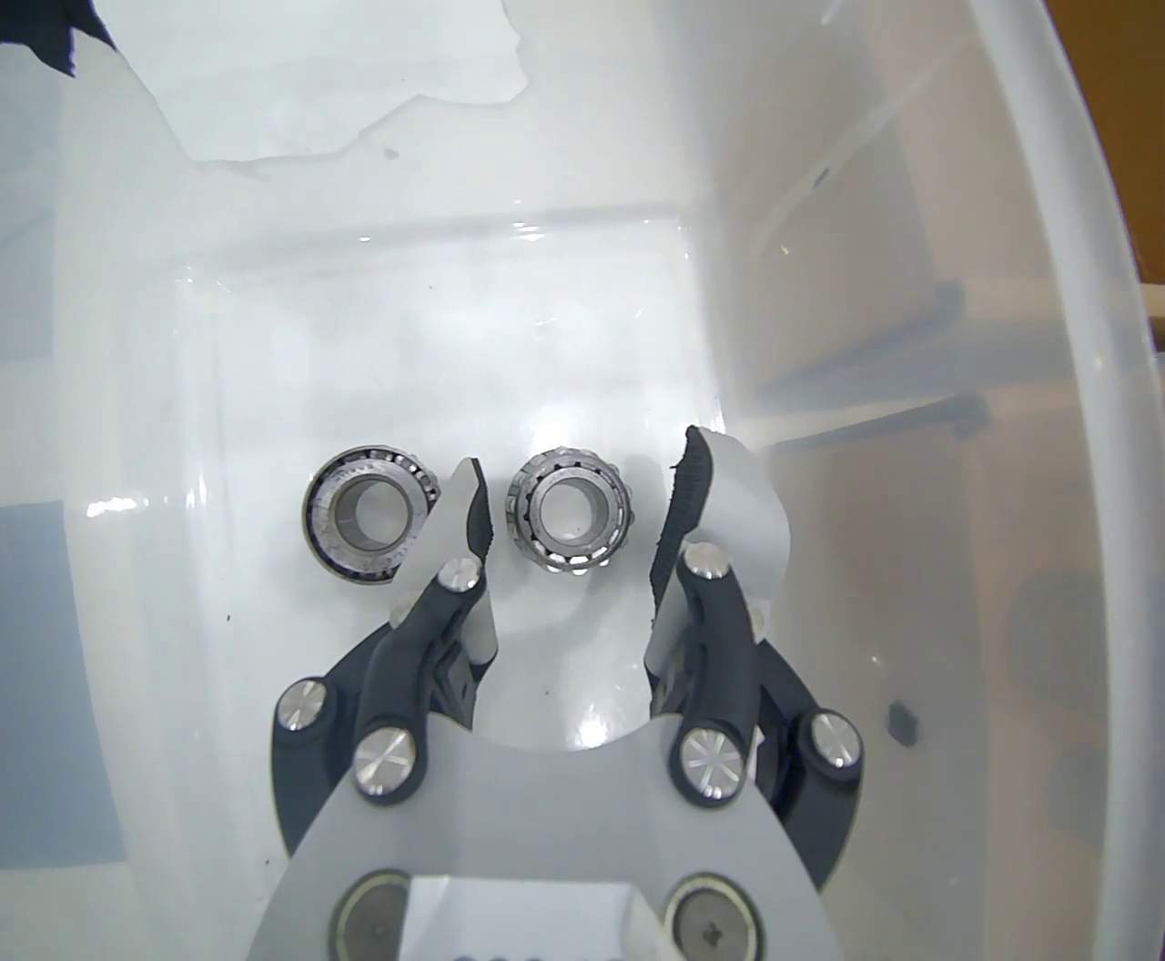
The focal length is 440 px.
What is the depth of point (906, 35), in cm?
6.7
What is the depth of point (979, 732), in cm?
7.2
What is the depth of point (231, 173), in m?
0.105
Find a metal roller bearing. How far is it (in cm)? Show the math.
Location: (346, 549)
Edges: (329, 569), (397, 451)
Apparent span = √((397 − 329)² + (569 − 451)²) = 136 px
True span ≈ 3.7 cm
Depth = focal length × true span / apparent span = 440 × 3.7 / 136 = 12.0 cm
